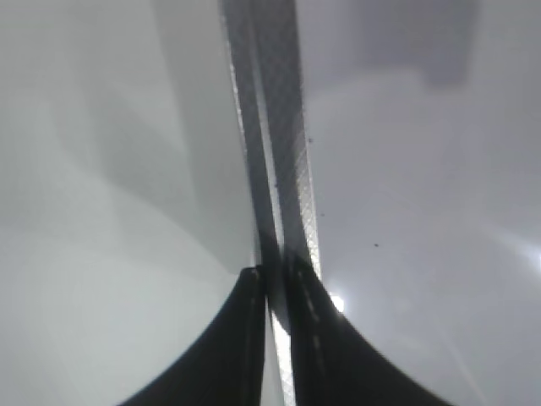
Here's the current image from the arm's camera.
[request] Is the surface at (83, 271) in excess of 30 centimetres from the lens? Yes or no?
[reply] no
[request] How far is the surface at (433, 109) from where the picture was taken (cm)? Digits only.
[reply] 14.0
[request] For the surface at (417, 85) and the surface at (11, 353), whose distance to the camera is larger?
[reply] surface at (11, 353)
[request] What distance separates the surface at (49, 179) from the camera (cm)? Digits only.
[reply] 14.0
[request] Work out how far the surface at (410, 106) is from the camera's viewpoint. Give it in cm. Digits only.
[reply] 14.2
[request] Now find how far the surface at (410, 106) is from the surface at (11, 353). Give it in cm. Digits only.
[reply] 18.0
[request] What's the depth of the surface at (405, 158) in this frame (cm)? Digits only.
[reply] 14.6
